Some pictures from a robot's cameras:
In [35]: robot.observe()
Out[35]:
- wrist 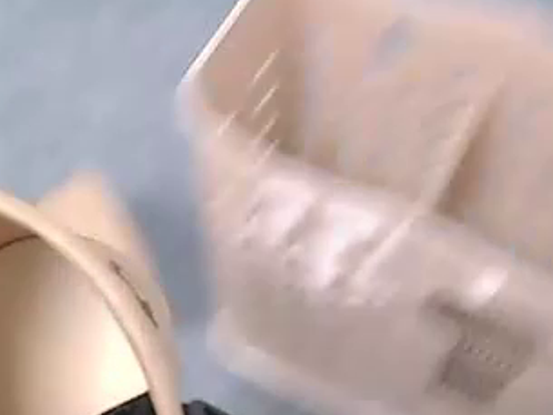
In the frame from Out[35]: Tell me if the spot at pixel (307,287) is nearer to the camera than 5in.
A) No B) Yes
A
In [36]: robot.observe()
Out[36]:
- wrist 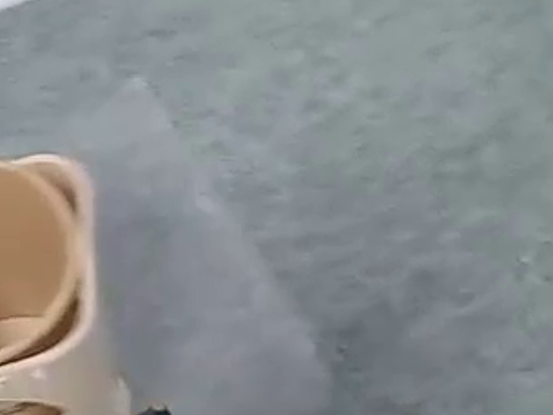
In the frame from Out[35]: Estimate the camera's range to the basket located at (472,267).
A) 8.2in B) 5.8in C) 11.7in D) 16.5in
A
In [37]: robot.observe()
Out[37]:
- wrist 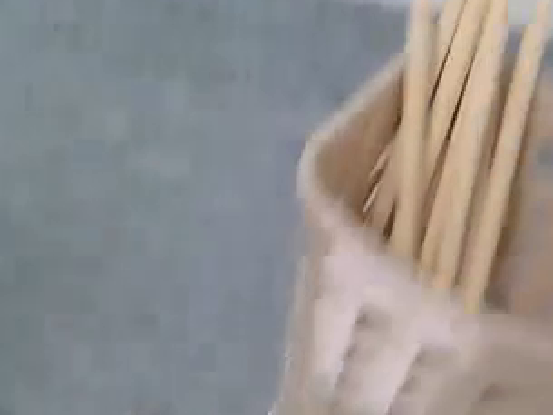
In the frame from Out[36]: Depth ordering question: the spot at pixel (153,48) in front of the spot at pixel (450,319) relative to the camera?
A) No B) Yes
A
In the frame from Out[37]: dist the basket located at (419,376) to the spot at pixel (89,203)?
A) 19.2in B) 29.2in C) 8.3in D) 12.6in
C
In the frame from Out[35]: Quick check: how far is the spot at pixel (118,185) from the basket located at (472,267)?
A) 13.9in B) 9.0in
B
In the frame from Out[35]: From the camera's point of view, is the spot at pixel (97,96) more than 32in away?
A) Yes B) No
B
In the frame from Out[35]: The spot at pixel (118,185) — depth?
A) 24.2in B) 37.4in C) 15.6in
C
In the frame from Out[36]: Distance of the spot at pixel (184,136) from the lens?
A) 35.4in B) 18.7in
B
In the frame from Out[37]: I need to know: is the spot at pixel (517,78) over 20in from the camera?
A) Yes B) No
B
